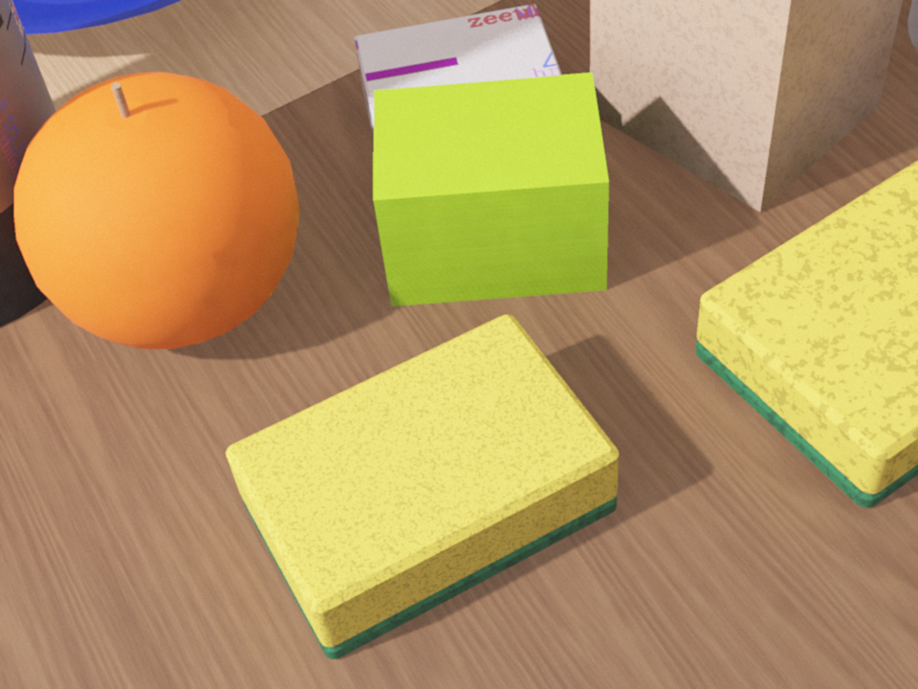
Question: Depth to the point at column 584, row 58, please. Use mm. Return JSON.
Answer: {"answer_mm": 480}

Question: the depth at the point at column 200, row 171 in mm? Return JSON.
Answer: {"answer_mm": 360}

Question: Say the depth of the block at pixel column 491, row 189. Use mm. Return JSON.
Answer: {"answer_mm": 378}

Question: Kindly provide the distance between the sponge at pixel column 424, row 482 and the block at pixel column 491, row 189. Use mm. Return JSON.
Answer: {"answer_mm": 88}

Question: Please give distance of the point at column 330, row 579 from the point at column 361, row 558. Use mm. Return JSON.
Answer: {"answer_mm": 9}

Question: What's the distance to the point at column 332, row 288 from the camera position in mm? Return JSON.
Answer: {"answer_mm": 421}

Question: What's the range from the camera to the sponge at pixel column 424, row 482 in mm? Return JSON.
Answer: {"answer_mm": 341}

